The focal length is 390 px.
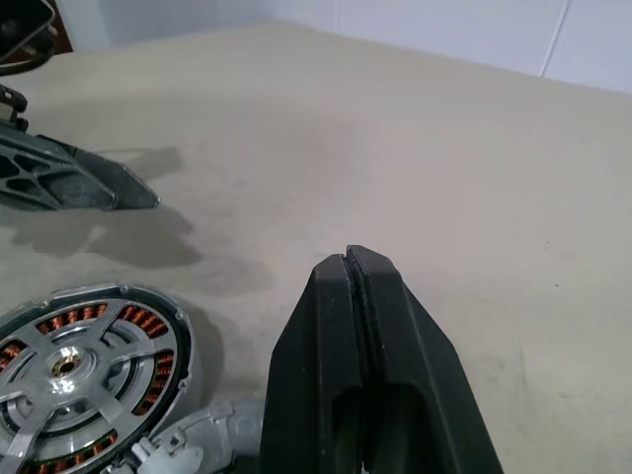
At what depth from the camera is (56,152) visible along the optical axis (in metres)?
0.154

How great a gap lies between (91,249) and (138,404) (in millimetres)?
134

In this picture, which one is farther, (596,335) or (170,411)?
(596,335)

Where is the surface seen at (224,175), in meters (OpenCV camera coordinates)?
(-0.069, -0.048, 0.310)

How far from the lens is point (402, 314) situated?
6.8 cm

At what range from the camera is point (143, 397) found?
0.480 feet

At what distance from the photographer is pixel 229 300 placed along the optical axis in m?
0.206

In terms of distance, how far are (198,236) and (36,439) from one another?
13.7 centimetres

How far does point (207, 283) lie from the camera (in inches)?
8.52

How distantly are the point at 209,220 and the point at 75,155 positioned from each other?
0.107 m

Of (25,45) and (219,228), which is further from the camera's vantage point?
(219,228)

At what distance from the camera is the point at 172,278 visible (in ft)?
0.721

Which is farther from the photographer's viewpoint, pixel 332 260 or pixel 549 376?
pixel 549 376

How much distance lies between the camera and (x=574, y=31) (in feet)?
1.595

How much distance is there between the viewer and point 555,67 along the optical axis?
0.518m

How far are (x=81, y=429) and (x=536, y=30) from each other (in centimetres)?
63.8

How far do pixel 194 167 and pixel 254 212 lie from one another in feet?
0.294

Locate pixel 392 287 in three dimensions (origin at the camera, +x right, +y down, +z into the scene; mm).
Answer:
(15, 10, 73)

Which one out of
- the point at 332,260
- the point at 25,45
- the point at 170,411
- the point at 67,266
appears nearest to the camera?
the point at 332,260

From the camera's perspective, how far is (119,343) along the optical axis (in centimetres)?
16.2

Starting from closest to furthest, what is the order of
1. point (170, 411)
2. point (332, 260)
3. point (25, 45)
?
point (332, 260) < point (170, 411) < point (25, 45)

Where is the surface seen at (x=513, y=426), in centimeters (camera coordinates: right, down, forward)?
(8.2, 7.6, 15.4)
